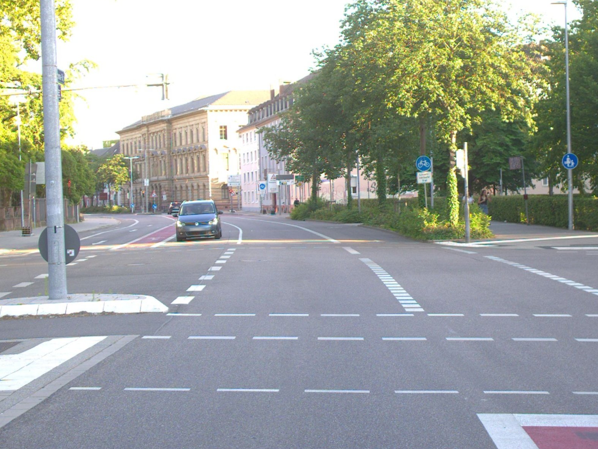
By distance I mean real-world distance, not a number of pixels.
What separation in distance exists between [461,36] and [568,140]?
13303 millimetres

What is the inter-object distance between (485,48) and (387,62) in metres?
3.58

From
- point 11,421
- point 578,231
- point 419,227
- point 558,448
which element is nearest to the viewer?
point 558,448

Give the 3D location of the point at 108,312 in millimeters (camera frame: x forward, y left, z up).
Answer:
(17567, 2560, -1171)

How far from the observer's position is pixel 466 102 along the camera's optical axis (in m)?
44.6

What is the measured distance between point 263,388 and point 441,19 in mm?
33652

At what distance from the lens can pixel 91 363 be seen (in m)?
12.0

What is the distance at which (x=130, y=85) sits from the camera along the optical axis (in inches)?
1721

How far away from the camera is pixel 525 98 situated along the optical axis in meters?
52.4

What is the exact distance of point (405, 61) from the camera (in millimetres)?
43876

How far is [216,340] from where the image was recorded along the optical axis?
46.2 feet

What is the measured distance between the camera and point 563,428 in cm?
873

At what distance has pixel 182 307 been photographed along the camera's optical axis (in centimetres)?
1859

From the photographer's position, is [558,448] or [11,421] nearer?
[558,448]

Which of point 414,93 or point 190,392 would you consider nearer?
point 190,392

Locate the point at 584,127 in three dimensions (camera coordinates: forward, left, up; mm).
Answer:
(54641, -12006, 4027)

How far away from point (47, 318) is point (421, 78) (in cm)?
2746

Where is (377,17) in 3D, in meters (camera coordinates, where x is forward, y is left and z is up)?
(52.36, -3.14, 8.27)

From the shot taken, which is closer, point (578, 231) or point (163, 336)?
point (163, 336)

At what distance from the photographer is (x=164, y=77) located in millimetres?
43744

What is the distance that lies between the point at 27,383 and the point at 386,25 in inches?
1646

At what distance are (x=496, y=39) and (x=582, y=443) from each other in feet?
118

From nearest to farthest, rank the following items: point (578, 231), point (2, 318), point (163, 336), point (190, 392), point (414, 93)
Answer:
point (190, 392)
point (163, 336)
point (2, 318)
point (414, 93)
point (578, 231)
